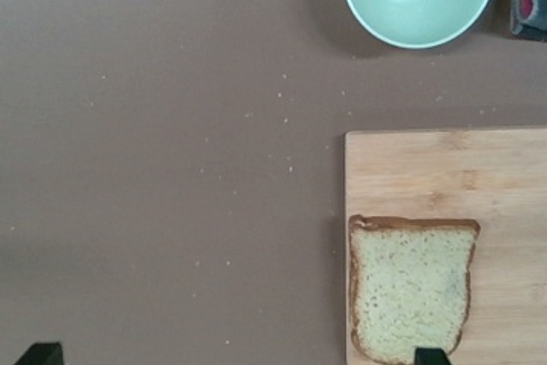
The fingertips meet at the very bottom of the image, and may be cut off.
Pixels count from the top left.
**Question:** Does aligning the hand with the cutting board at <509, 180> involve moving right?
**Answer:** Yes.

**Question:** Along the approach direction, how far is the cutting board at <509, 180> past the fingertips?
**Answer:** Around 36.6 cm to go.

